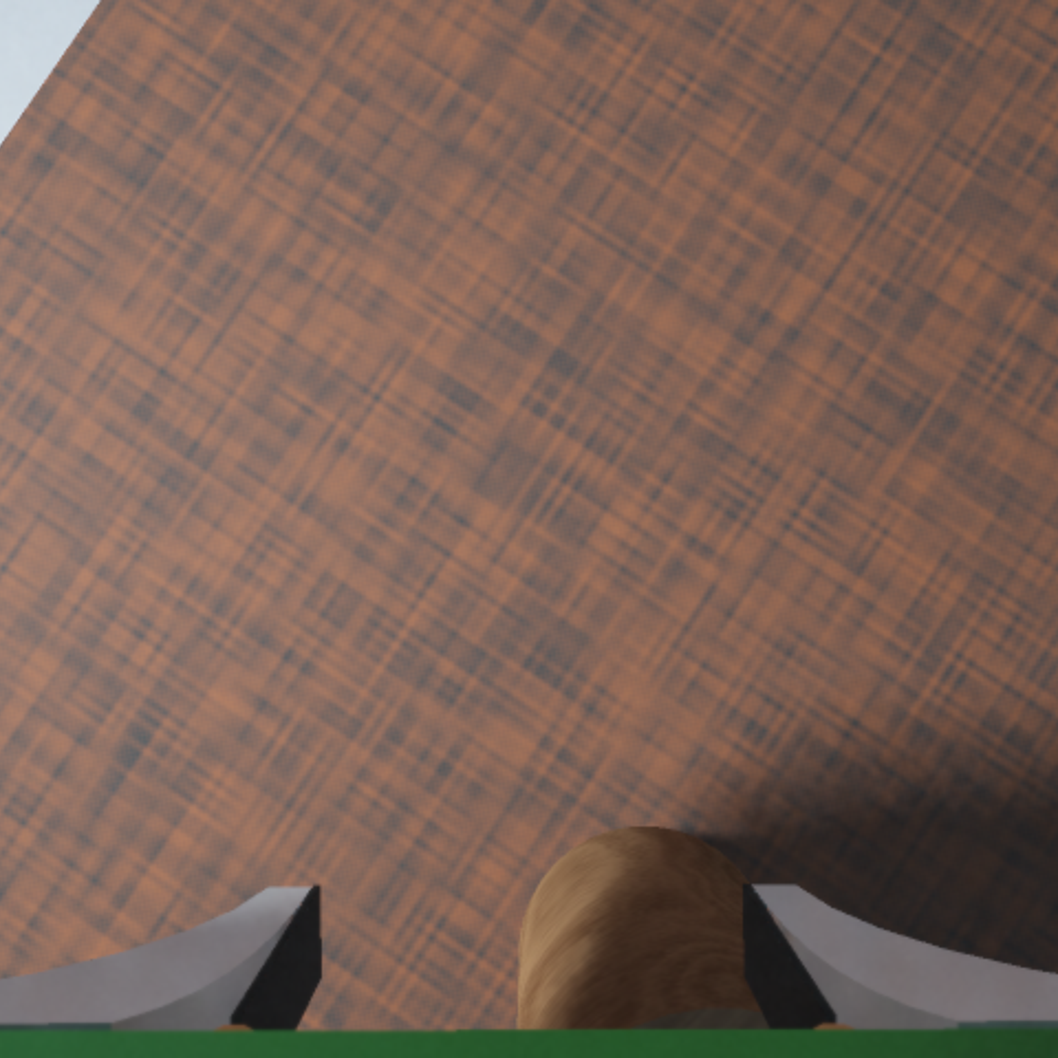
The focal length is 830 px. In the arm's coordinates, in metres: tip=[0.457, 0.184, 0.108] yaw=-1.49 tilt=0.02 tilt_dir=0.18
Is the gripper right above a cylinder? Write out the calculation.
Cylinder: at (635, 937)
Spot straight below the gripper: (530, 764)
Offset right in the image ≈ 0.017 m
Offset up in the image ≈ -0.014 m
Image right, in the arm's axes = (cos(yaw), sin(yaw)) = (cos(-1.49), sin(-1.49)) = (0.081, -0.997)
Image up, in the arm's axes = (-sin(yaw), cos(yaw)) = (0.997, 0.081)
Move = offset right × image right + offset up × image up = 0.017 × (0.081, -0.997) + (-0.014) × (0.997, 0.081) = (-0.013, -0.018) m
Target = tip + move = (0.457, 0.184) + (-0.013, -0.018) = (0.444, 0.166) m
Distance to move = √((-0.013)² + (-0.018)²) = 0.022 m
Lined up (within 0.02 m)? 0.022 ≥ 0.02, so no
